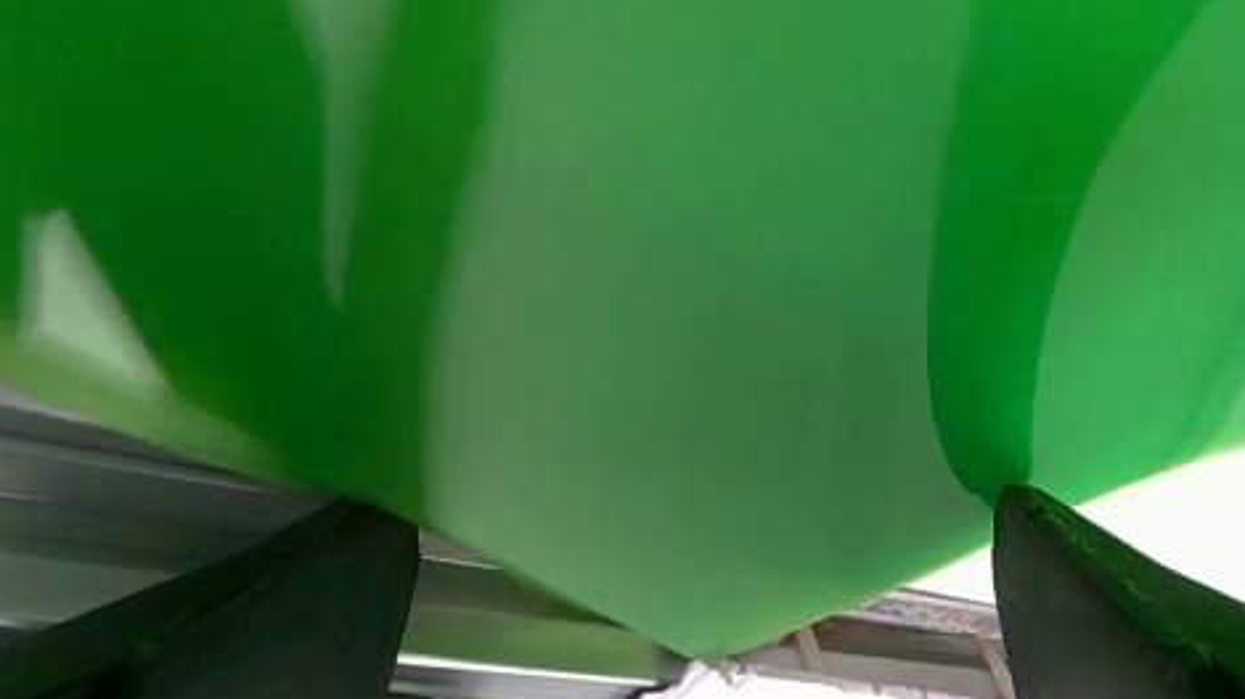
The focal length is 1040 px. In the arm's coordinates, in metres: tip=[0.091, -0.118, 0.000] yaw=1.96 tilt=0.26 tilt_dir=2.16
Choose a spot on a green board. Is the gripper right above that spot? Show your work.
Green board: at (666, 168)
Where the gripper would land: (700, 505)
Offset right in the picture: about -0.003 m
Offset up in the picture: about 0.066 m
Picture right, in the arm's axes = (cos(yaw), sin(yaw)) = (cos(1.96), sin(1.96)) = (-0.379, 0.925)
Picture up, in the arm's axes = (-sin(yaw), cos(yaw)) = (-0.925, -0.379)
Move = offset right * picture right + offset up * picture up = -0.003 * (-0.379, 0.925) + 0.066 * (-0.925, -0.379) = (-0.060, -0.028) m
New position = tip + move = (0.091, -0.118) + (-0.060, -0.028) = (0.031, -0.146) m
Distance to move = sqrt((-0.060)^2 + (-0.028)^2) = 0.066 m
Lined up (within 0.02 m)? 0.066 >= 0.02, so no
